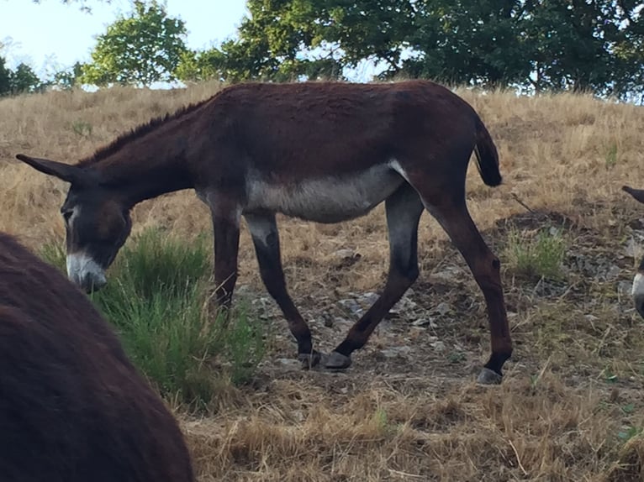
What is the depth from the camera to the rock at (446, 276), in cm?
707.4
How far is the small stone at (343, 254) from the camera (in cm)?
754.7
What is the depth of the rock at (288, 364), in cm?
544.5
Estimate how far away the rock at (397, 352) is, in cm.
573.4
